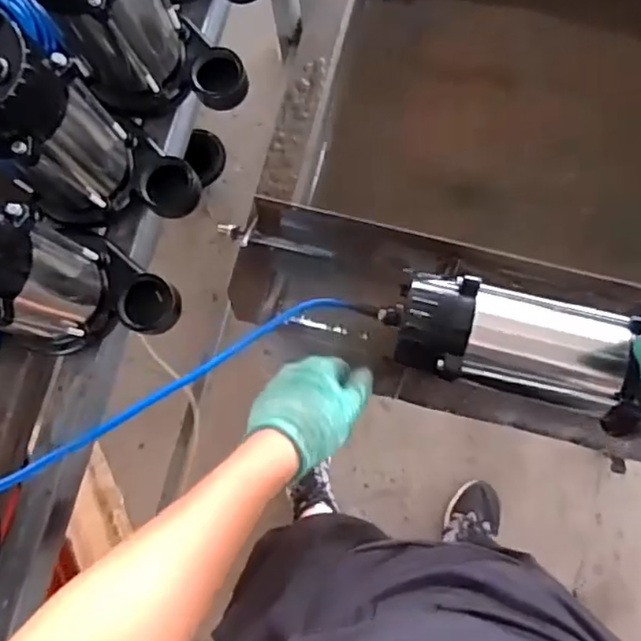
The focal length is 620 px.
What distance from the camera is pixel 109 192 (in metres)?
0.612

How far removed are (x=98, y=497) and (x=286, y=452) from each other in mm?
965

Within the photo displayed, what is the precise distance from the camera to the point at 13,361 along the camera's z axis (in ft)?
2.092

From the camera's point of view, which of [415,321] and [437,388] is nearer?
[415,321]

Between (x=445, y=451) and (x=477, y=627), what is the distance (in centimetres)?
105.1

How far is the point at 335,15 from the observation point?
0.665m

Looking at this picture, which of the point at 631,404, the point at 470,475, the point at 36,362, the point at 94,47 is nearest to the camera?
the point at 631,404

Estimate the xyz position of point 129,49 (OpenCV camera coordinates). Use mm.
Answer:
(-174, -250, 563)

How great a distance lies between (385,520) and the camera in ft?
4.617

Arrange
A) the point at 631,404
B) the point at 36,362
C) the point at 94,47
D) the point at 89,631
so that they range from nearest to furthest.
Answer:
the point at 89,631 < the point at 631,404 < the point at 94,47 < the point at 36,362

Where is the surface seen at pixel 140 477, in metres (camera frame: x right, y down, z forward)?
(-0.393, 0.339, 1.409)

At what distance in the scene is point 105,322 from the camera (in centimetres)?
61.2

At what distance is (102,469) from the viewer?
1.386 m

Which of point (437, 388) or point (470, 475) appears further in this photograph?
point (470, 475)

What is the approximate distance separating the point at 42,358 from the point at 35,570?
8.03 inches

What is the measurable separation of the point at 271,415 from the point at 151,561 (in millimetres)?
144

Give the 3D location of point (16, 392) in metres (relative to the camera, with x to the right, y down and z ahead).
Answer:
(-0.302, 0.069, 0.639)

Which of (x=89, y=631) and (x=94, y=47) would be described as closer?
(x=89, y=631)

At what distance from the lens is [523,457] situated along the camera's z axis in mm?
1381

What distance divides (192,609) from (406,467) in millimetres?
1060

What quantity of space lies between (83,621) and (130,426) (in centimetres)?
105.4

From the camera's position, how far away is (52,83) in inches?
18.56

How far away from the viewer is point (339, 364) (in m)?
0.574
